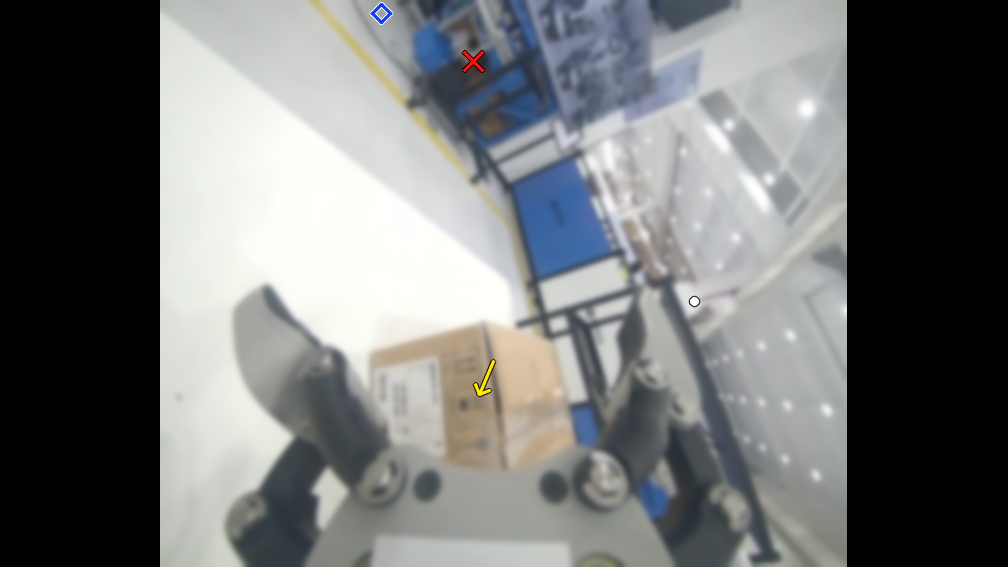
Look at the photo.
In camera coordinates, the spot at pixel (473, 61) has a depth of 2.65 m.
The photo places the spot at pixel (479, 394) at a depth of 0.30 m.
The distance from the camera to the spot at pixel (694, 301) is 4.83 m.
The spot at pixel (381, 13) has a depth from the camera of 2.27 m.
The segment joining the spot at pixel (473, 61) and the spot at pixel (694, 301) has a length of 4.65 m.
